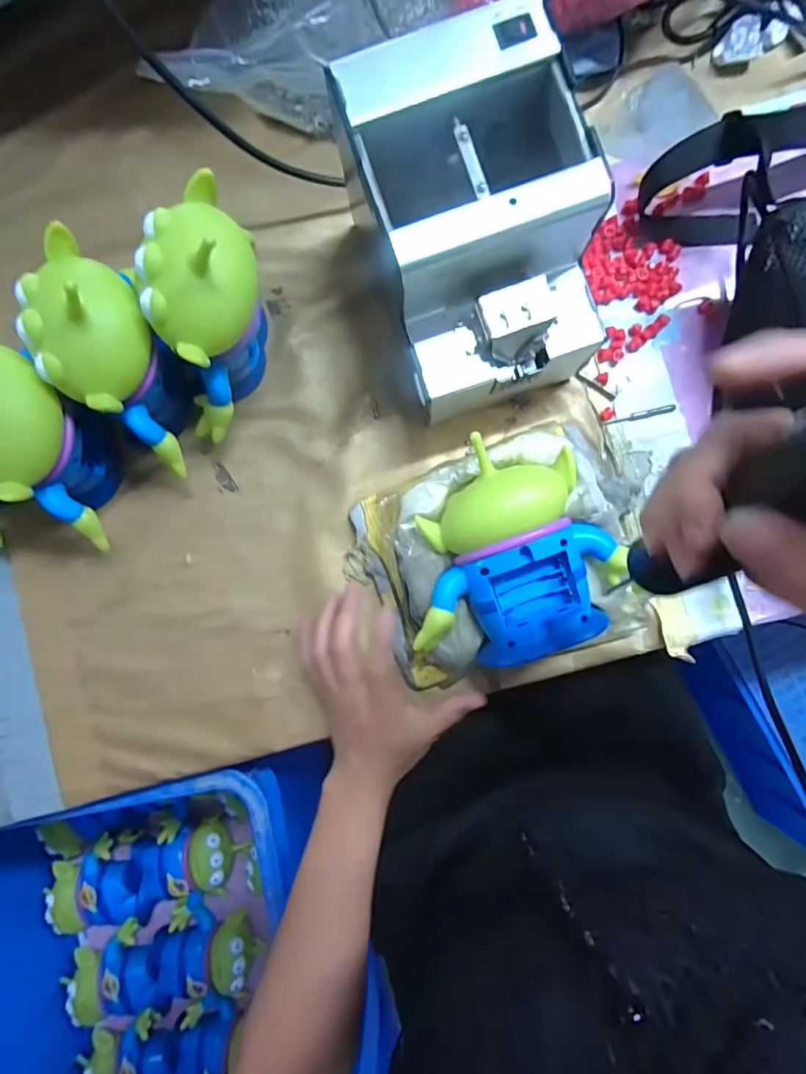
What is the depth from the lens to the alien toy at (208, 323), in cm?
36.0
